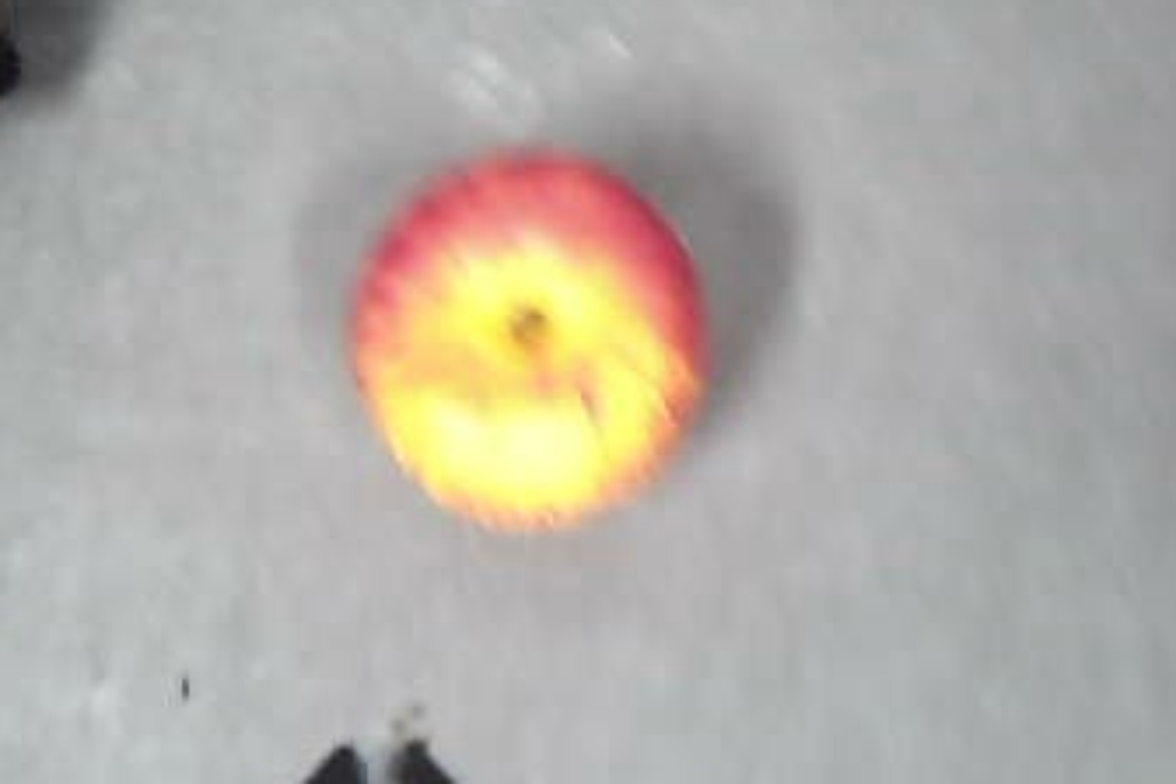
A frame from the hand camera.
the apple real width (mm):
73
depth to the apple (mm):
312
